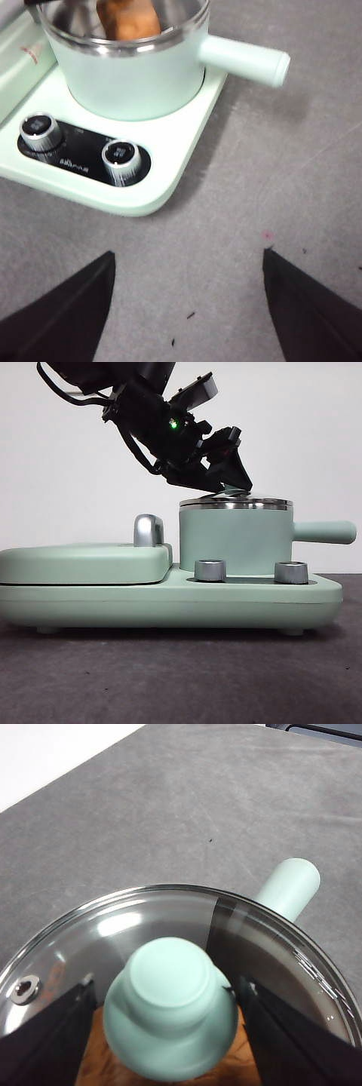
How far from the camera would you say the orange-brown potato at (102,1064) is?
Maybe 13.0 cm.

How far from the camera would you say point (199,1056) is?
Maybe 11.1 cm.

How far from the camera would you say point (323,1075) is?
Maybe 6.9 cm.

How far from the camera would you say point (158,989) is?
Maybe 10.6 cm.

